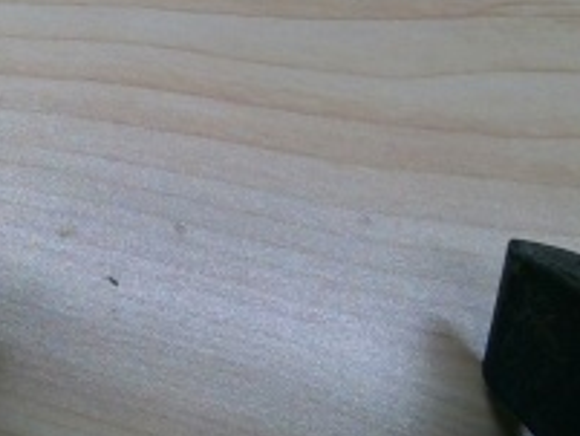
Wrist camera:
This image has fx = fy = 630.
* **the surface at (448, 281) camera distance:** 4.5 in
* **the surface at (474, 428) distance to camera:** 4.0 in
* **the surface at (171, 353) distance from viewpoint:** 3.9 in
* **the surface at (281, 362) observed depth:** 4.0 in
